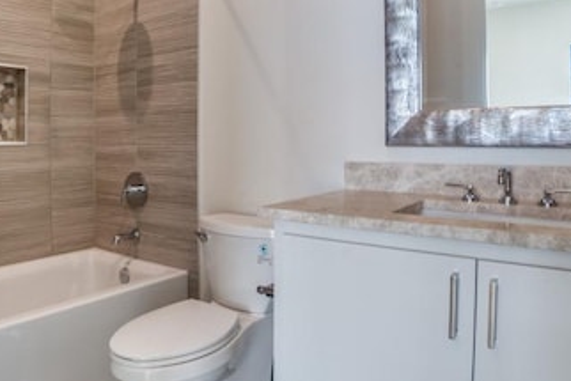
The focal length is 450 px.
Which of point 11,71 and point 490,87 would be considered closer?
point 490,87

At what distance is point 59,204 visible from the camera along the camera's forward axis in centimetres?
242

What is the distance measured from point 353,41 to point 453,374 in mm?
1135

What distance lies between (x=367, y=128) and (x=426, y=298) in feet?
2.47

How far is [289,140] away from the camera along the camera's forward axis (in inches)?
74.2

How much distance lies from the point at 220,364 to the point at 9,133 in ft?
5.44

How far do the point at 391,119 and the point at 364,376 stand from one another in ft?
2.77

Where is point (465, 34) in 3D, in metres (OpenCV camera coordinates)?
(0.60, -0.54, 1.52)

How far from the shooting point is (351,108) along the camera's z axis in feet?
5.66

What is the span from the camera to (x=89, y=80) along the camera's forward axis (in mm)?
2493

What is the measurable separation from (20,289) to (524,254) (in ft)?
7.24

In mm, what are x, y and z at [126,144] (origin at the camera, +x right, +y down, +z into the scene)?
(-886, -264, 2388)

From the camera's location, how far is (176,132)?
218cm

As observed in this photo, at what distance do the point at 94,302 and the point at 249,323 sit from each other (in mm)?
648

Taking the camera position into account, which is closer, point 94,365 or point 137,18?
point 94,365

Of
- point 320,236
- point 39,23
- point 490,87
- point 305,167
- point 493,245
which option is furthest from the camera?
point 39,23

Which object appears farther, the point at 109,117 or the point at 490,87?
the point at 109,117

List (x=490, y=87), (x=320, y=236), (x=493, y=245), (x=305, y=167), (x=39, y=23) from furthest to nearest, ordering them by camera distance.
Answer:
(x=39, y=23)
(x=305, y=167)
(x=490, y=87)
(x=320, y=236)
(x=493, y=245)

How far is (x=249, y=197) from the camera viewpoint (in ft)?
6.72

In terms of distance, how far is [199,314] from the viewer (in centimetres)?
170

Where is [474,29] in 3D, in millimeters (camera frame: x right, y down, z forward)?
(623, -550, 1512)

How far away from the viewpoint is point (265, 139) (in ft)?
6.42

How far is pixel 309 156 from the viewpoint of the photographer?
6.05ft
